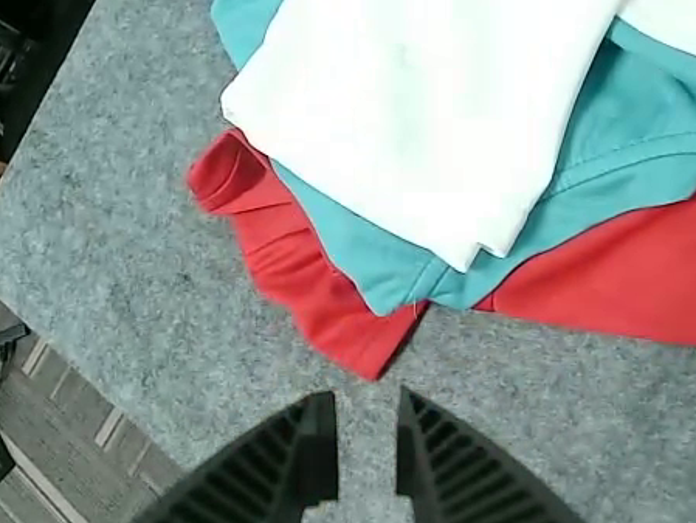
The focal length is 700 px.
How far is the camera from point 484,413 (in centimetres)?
28.4

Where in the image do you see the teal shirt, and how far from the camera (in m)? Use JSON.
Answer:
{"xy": [675, 128], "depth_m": 0.257}

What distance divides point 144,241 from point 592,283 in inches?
9.17

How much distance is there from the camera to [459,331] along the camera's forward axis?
0.29 m

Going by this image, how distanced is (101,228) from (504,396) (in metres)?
0.24

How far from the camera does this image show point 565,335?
0.905 ft

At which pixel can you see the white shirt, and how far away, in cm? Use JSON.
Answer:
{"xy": [454, 75], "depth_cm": 27.8}

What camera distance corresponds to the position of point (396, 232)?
0.27m

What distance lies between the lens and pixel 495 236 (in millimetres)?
267

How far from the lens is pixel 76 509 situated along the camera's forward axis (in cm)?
120.3

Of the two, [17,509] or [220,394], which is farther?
[17,509]

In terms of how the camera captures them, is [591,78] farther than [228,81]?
No

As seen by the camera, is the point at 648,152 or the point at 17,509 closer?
the point at 648,152

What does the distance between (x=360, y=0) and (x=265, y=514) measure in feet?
0.78

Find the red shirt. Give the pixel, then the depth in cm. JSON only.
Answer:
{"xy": [659, 275], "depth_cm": 26.2}

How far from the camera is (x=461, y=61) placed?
0.28 meters

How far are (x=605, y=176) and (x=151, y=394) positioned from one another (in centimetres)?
24.2

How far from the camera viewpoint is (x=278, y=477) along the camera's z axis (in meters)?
0.11

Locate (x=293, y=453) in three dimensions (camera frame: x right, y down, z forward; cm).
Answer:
(-0.9, 3.1, 11.1)

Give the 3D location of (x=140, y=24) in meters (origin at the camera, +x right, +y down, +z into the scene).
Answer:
(-0.118, -0.135, 0.412)
